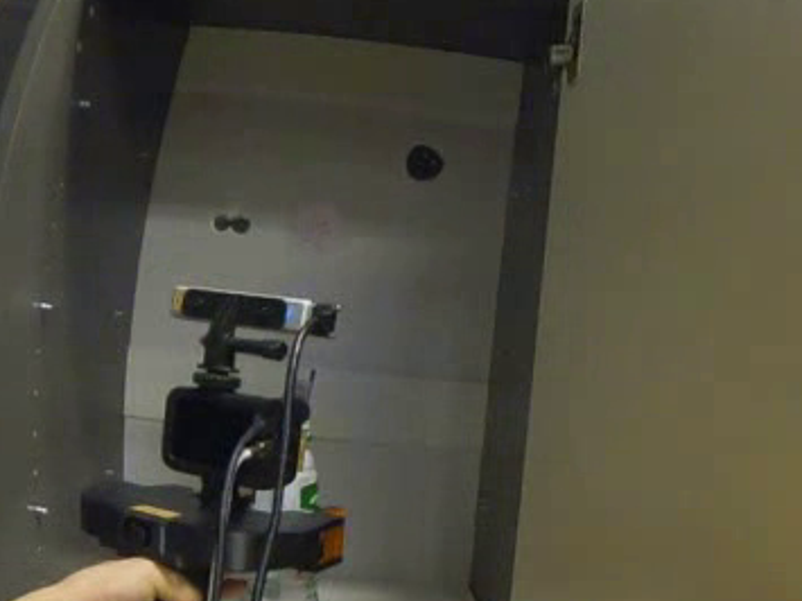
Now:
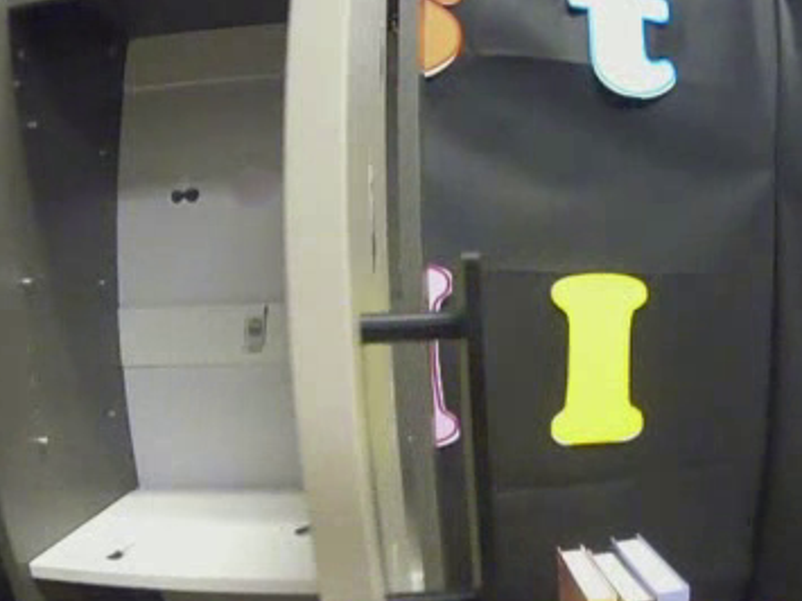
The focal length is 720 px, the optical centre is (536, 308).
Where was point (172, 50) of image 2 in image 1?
[229, 48]
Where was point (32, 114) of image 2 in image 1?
[87, 89]
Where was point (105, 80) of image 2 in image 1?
[161, 67]
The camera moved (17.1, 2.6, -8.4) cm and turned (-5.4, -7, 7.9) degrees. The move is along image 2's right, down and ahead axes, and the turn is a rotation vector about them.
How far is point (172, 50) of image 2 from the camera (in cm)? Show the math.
Match in image 1: (229, 48)
Lens distortion: too large to triangulate
Depth ≈ 71.7 cm
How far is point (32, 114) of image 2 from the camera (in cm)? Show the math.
Match in image 1: (87, 89)
Lens distortion: too large to triangulate
Depth ≈ 52.2 cm
